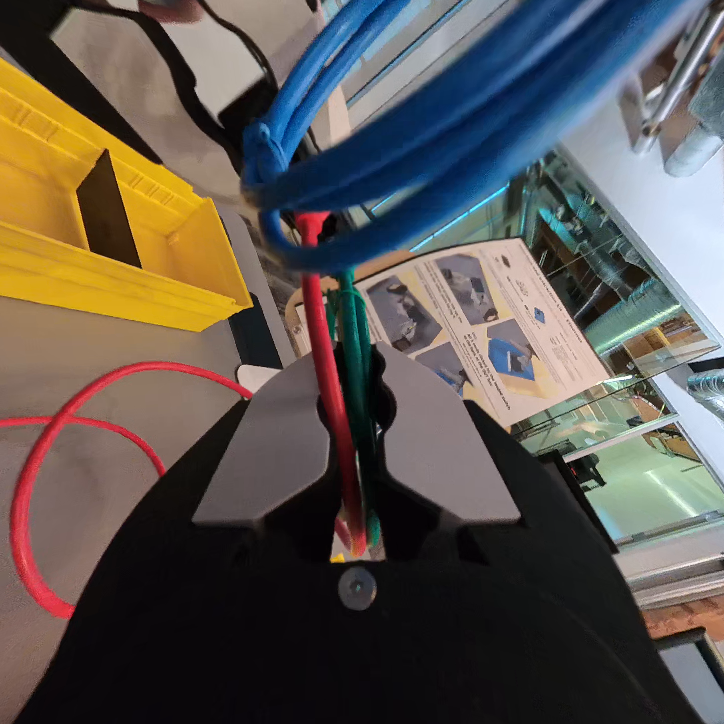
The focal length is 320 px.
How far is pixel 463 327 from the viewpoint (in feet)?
1.56

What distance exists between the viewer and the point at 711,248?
2127mm

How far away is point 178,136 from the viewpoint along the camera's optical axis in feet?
0.40

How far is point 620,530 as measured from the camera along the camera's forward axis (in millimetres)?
3362

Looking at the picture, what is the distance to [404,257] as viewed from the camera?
0.51 m

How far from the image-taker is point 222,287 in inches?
19.23

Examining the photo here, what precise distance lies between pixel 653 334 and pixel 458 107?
518.3cm

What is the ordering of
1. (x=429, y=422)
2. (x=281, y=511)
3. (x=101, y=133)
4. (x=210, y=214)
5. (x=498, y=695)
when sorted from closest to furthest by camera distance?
(x=498, y=695) < (x=281, y=511) < (x=429, y=422) < (x=101, y=133) < (x=210, y=214)

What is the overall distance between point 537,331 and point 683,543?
411.9 centimetres

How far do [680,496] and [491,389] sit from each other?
4.39 meters

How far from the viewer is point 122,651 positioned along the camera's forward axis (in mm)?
43

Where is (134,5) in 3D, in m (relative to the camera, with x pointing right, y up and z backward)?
(-1.373, 2.146, -1.947)

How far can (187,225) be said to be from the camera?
0.53 metres

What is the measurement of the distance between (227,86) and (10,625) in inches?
128.32

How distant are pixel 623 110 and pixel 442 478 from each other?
357.2 centimetres

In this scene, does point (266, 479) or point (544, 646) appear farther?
point (266, 479)

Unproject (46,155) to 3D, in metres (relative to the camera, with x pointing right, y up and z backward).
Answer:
(-0.367, 0.240, -0.375)

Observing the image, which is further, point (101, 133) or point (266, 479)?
point (101, 133)

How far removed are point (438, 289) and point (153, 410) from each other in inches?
16.33

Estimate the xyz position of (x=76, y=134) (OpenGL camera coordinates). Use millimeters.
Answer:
(-328, 261, -371)

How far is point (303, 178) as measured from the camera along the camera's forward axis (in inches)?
2.41

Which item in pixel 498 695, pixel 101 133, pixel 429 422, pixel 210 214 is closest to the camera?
pixel 498 695

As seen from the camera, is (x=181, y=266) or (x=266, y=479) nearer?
(x=266, y=479)
